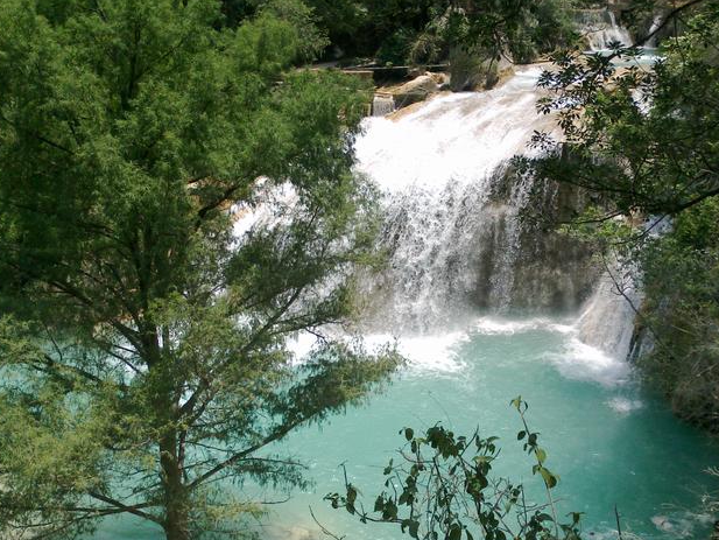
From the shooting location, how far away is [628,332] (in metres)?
12.1

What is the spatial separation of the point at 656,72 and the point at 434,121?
11.8 m

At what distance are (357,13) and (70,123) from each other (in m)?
15.8

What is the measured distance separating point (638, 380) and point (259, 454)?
5.59 meters

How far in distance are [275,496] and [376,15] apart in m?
6.44

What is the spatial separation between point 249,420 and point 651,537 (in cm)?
454

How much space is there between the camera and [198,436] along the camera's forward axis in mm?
6787

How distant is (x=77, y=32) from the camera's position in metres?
6.83

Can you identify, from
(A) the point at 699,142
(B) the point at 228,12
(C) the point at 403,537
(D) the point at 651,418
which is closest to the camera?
(A) the point at 699,142

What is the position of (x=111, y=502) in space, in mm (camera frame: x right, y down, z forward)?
(-2059, 1926, 6553)

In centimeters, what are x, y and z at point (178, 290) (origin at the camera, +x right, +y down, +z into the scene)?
(-163, 19, 711)

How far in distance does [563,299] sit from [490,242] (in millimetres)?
1700

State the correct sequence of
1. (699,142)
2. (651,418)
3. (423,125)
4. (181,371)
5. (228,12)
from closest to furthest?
(699,142), (181,371), (651,418), (423,125), (228,12)

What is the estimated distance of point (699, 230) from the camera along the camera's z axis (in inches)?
298

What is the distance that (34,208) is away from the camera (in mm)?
6731

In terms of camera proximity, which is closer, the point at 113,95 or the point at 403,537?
the point at 113,95

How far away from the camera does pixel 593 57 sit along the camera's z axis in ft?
15.3

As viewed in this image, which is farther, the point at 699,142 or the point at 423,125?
the point at 423,125

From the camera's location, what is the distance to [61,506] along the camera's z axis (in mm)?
6113

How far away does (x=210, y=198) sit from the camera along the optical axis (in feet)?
24.4

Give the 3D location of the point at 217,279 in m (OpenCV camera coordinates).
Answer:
(-1.33, 0.09, 7.32)

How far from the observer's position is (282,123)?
710cm
